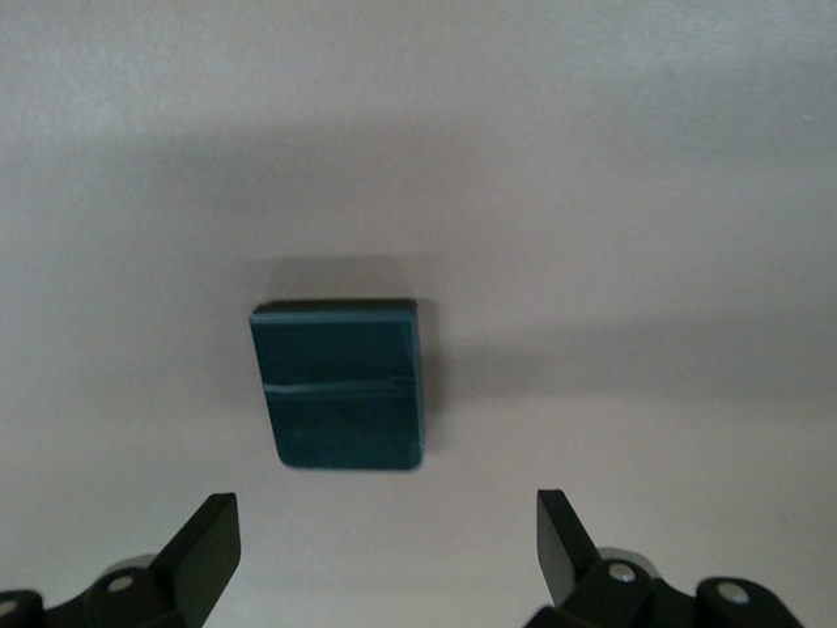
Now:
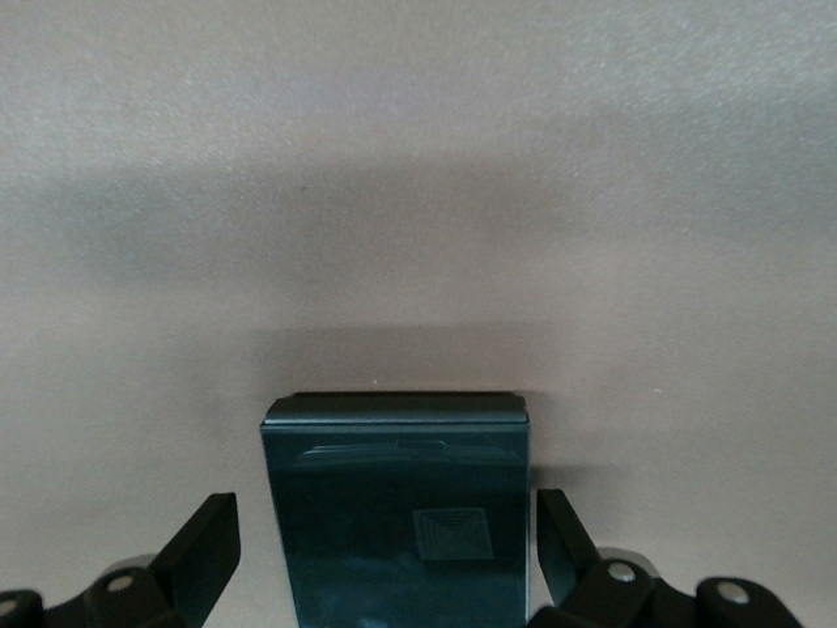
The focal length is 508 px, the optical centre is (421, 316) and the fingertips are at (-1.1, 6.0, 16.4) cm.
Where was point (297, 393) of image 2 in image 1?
[272, 301]
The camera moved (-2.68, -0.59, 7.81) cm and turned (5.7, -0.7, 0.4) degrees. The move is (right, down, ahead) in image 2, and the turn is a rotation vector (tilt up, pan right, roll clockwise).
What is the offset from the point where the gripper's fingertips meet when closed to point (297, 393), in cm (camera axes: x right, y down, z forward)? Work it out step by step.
In image 1: (272, 301)
Lens distortion: small
Corrected for the turn = (272, 301) rotated by (-5.7, 0.7, -0.4) degrees = (278, 353)
Disparity in y = 353 - 393 = -40 px
Pixels from centre = 353 - 316 = 37 px
Depth = (focal length * move down - pixels from centre * move ahead) / disparity = (508 * (-0.59) - 37 * 7.81) / (-40) = (-299.72 - 288.97) / (-40) = -588.69 / (-40) = 14.7 cm
Right of the camera = (x - centre x) * depth / focal length = (297 - 421) * 14.7 / 508 = -3.6 cm
Down from the camera = (y - centre y) * depth / focal length = (393 - 316) * 14.7 / 508 = 2.2 cm
From the fingertips = (right, down, depth) - fingertips = (-3.6, 2.2, 14.7) - (-1.1, 6.0, 16.4) = (-2.5, -3.8, -1.7) cm
Between the fingers? no
